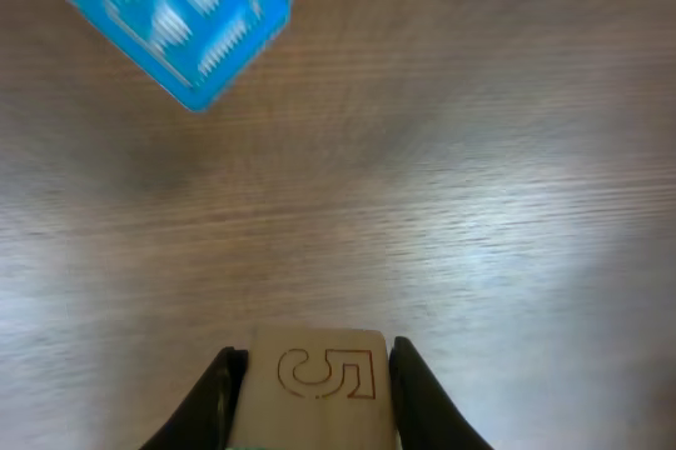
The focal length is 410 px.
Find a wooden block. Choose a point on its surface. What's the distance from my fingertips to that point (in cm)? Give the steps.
Where the fingertips would meet: at (301, 369), depth ≈ 9.5 cm
Wooden block: at (314, 395), depth ≈ 7.5 cm
Ahead = object depth − fingertip depth = 7.5 − 9.5 = -2.0 cm
Right of the fingertips ≈ 0.3 cm
Down from the fingertips ≈ -0.2 cm
Straight-line distance = √(ahead² + right² + down²) = √((-2.0)² + 0.3² + (-0.2)²) = 2.0 cm
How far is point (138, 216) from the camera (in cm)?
13.9
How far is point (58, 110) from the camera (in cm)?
11.9
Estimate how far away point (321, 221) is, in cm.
14.8
